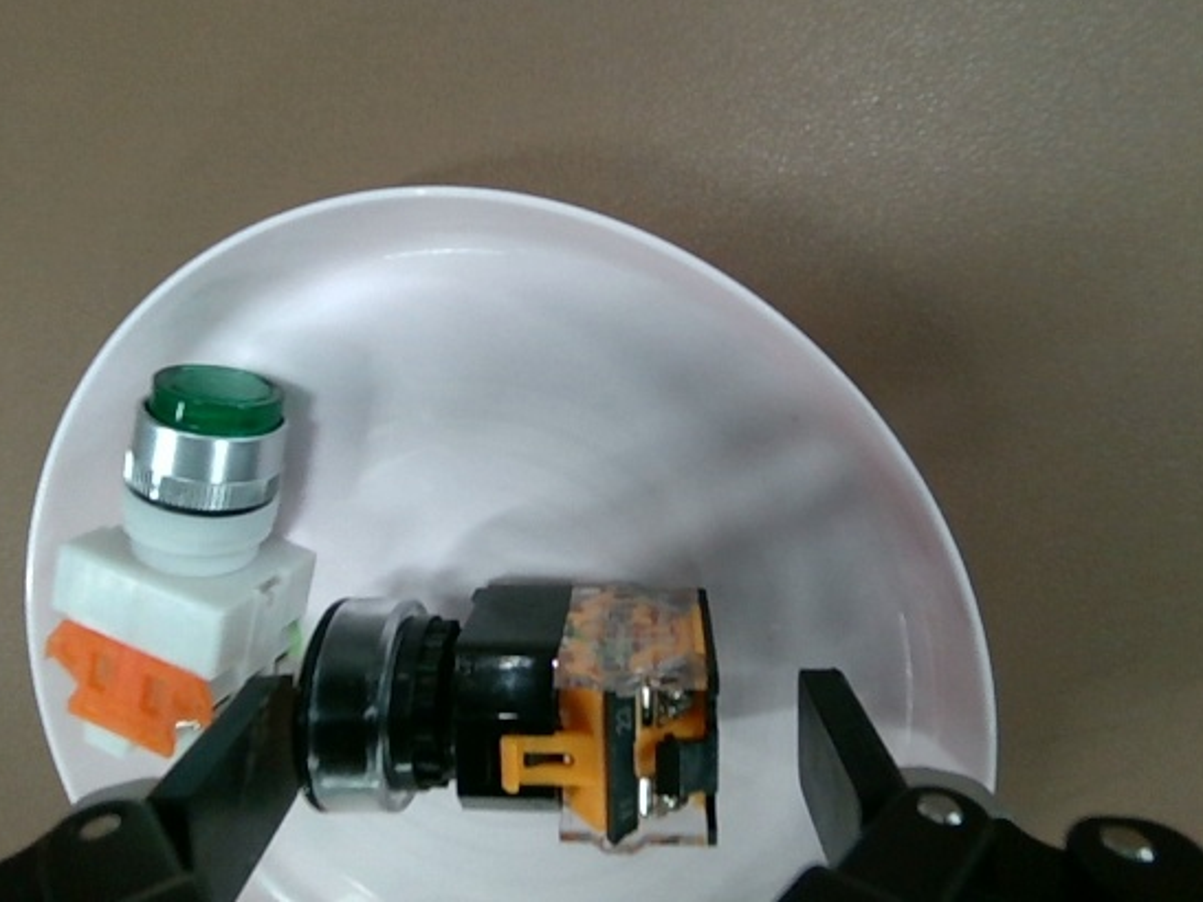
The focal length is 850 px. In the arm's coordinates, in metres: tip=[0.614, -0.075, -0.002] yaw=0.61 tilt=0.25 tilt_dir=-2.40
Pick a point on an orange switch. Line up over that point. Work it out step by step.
Orange switch: pixel (533, 716)
Going straight down, the gripper lands at: (547, 687)
Error right in the picture ≈ 0.008 m
Error up in the picture ≈ 0.011 m, ignoring height (the point only appears below the landing spot because of the viewpoint)
Picture right, in the arm's axes = (cos(yaw), sin(yaw)) = (cos(0.61), sin(0.61)) = (0.820, 0.573)
Picture up, in the arm's axes = (-sin(yaw), cos(yaw)) = (-0.573, 0.820)
Move = error right × picture right + error up × picture up = 0.008 × (0.820, 0.573) + 0.011 × (-0.573, 0.820) = (0.000, 0.014) m
Target = tip + move = (0.614, -0.075) + (0.000, 0.014) = (0.614, -0.061) m
Distance to move = √(0.000² + 0.014²) = 0.014 m
Lined up before the move (within 0.02 m)? 0.014 < 0.02, so yes
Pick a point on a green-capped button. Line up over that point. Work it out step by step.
Green-capped button: pixel (194, 518)
Going straight down, the gripper lands at: (547, 687)
Error right in the picture ≈ -0.059 m
Error up in the picture ≈ 0.036 m
Picture right, in the arm's axes = (cos(yaw), sin(yaw)) = (cos(0.61), sin(0.61)) = (0.820, 0.573)
Picture up, in the arm's axes = (-sin(yaw), cos(yaw)) = (-0.573, 0.820)
Move = error right × picture right + error up × picture up = -0.059 × (0.820, 0.573) + 0.036 × (-0.573, 0.820) = (-0.069, -0.004) m
Target = tip + move = (0.614, -0.075) + (-0.069, -0.004) = (0.545, -0.079) m
Distance to move = √((-0.069)² + (-0.004)²) = 0.069 m
Lined up before the move (within 0.02 m)? 0.069 ≥ 0.02, so no
